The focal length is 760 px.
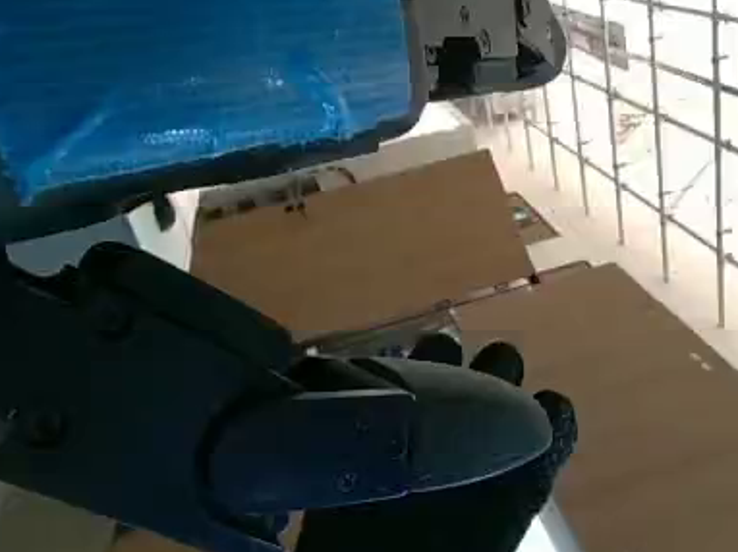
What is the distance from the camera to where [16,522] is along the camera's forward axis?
7.203ft

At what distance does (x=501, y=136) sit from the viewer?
559.8cm

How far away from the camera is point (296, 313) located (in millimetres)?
3869

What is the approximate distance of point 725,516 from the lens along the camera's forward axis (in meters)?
2.17

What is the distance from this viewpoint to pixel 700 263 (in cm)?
385.8
